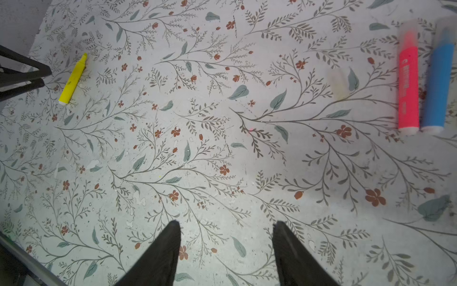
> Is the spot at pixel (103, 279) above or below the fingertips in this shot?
Below.
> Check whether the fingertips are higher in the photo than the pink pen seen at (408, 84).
No.
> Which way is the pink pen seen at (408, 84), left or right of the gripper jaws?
Right.
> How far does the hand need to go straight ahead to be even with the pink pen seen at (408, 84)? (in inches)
4.9 inches.
